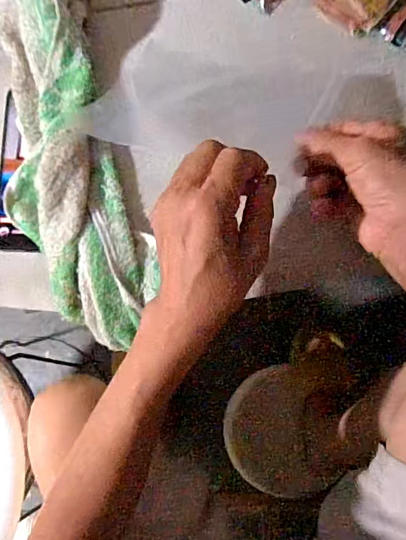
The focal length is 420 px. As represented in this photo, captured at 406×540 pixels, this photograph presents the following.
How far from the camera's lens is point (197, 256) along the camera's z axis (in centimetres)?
26.0

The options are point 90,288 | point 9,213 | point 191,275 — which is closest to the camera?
point 191,275

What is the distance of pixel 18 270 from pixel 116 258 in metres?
0.121

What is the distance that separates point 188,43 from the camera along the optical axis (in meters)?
0.429

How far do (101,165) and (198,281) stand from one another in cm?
18.1

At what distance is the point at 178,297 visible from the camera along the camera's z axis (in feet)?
0.896

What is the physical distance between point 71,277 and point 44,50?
0.684ft

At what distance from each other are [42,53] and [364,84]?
0.950 ft

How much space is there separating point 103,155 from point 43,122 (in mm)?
65

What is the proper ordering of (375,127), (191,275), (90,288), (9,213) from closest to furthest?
1. (191,275)
2. (375,127)
3. (90,288)
4. (9,213)

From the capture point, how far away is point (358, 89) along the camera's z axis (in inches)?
15.56

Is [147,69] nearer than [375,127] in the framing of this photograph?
No

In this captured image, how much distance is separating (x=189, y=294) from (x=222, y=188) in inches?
2.61

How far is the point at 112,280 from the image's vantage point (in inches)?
14.25

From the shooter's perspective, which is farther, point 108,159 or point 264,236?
point 108,159

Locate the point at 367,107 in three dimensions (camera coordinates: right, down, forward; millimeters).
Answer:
(144, -139, 390)

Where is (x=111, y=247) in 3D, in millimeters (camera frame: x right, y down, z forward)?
(-77, -16, 365)

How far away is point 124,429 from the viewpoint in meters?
0.275

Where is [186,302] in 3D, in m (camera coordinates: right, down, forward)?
(-0.010, 0.022, 0.267)

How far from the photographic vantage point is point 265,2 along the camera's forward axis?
0.425 meters

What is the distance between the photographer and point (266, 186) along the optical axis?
28.1 cm

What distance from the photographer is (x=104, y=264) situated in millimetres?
361
